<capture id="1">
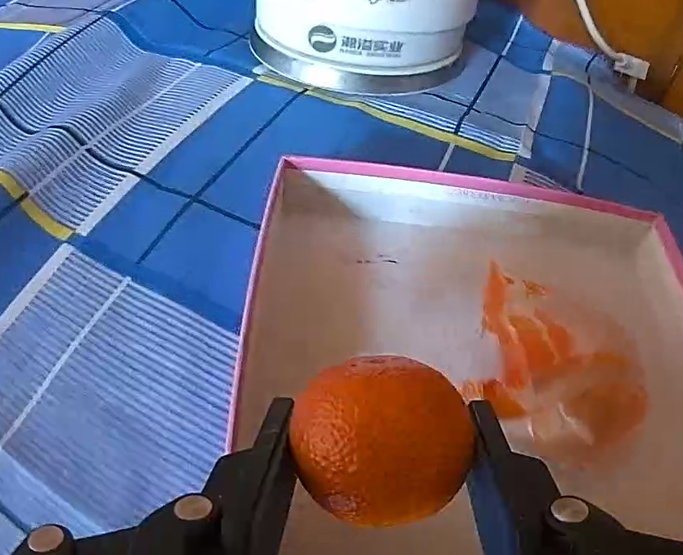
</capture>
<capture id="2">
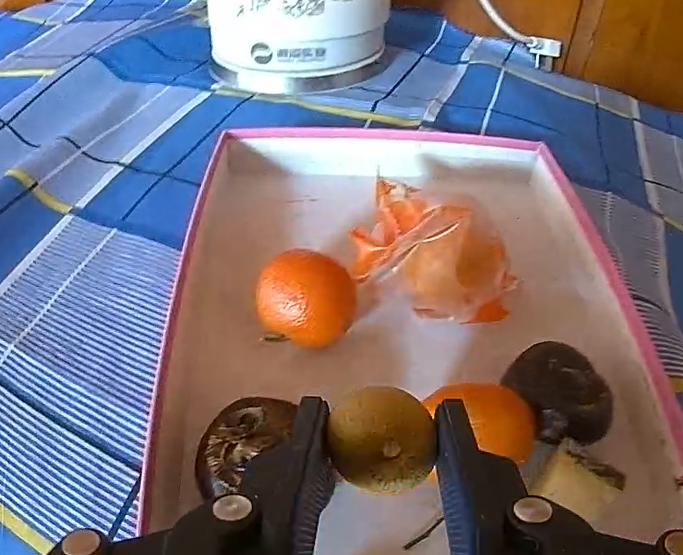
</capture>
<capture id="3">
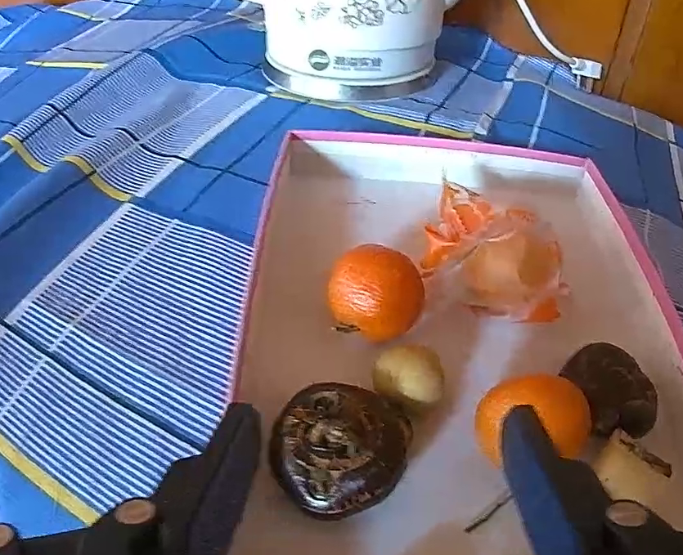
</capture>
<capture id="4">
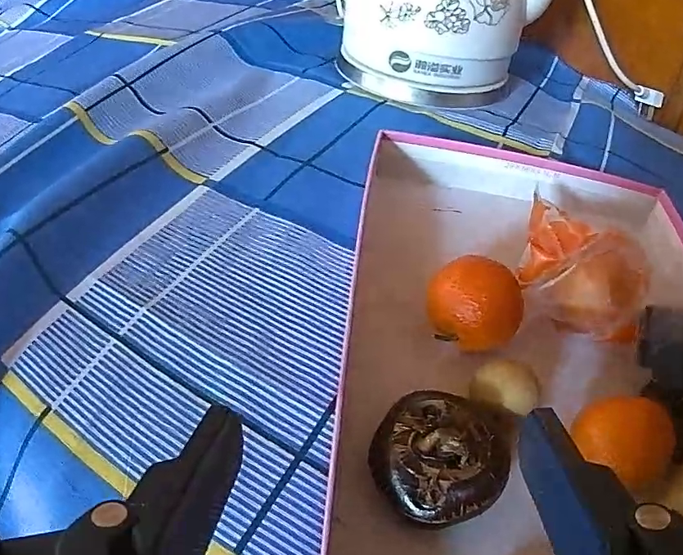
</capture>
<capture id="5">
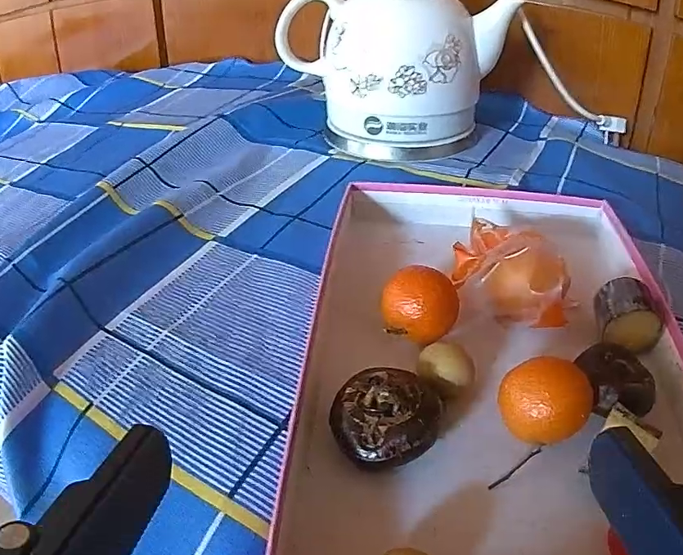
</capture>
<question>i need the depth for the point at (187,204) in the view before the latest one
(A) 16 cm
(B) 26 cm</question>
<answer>B</answer>
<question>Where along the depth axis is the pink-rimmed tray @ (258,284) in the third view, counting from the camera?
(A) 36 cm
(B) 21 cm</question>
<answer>B</answer>
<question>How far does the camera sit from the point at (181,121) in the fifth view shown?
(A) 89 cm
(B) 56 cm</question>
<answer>B</answer>
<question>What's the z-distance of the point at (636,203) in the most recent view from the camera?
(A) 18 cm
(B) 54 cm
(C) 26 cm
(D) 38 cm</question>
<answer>D</answer>
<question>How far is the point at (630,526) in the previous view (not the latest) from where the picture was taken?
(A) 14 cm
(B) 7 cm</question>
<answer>B</answer>
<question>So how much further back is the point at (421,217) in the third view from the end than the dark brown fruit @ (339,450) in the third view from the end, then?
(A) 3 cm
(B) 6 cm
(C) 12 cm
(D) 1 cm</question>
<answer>C</answer>
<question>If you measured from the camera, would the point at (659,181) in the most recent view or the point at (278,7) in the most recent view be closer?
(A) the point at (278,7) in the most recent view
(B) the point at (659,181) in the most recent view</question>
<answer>B</answer>
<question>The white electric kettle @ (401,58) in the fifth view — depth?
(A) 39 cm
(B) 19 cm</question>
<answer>A</answer>
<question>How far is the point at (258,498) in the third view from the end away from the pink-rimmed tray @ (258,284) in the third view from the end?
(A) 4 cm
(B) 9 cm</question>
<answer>B</answer>
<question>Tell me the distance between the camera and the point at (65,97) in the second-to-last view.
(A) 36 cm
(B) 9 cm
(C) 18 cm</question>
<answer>A</answer>
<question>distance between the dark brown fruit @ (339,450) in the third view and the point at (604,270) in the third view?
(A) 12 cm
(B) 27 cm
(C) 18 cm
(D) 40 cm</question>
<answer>C</answer>
